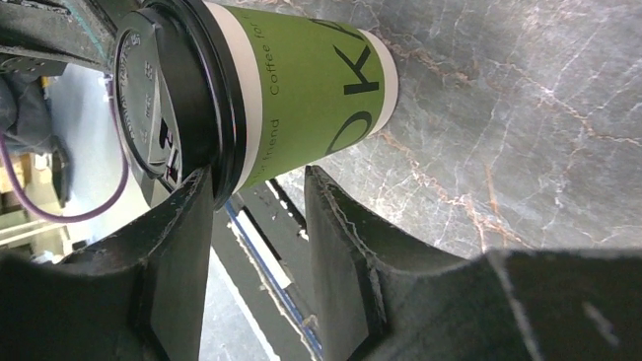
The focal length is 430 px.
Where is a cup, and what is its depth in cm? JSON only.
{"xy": [255, 90], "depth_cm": 14.7}
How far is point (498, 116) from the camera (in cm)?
17.9
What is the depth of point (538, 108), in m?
0.167
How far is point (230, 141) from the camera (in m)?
0.143
